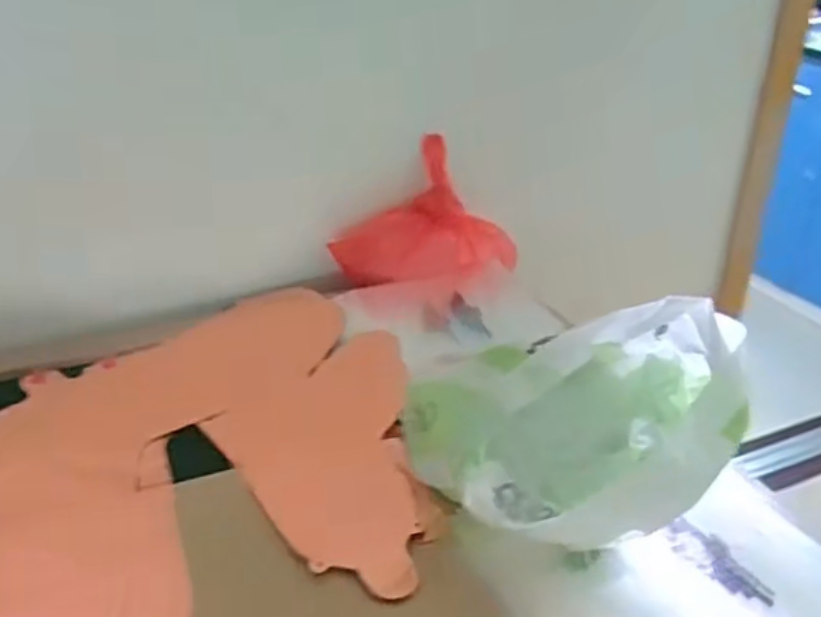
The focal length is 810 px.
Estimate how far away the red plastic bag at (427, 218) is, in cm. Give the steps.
Opposite edges: (423, 136), (512, 269)
Actual span ≈ 20.0 cm
Span in pixels = √((512 − 423)² + (269 − 136)²) = 160 px
Distance = focal length × actual span / span in pixels = 810 × 20.0 / 160 = 101.2 cm
